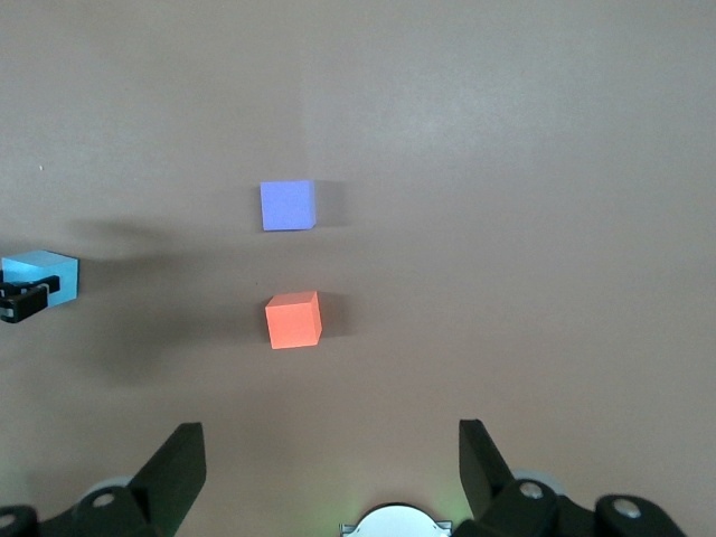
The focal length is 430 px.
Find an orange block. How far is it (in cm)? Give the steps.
Pixel: (292, 313)
Opposite edges: (290, 293), (297, 346)
Apparent span = √((297 - 290)² + (346 - 293)²) = 53 px
Physical span ≈ 7.5 cm
Distance from the camera = focal length × physical span / apparent span = 430 × 7.5 / 53 = 60.8 cm
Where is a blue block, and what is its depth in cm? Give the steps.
Pixel: (286, 200)
Opposite edges: (262, 205), (314, 205)
Apparent span = 314 - 262 = 52 px
Physical span ≈ 6.6 cm
Distance from the camera = focal length × physical span / apparent span = 430 × 6.6 / 52 = 54.6 cm
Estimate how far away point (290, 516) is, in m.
0.726
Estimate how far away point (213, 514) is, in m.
0.731
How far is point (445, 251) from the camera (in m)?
0.608
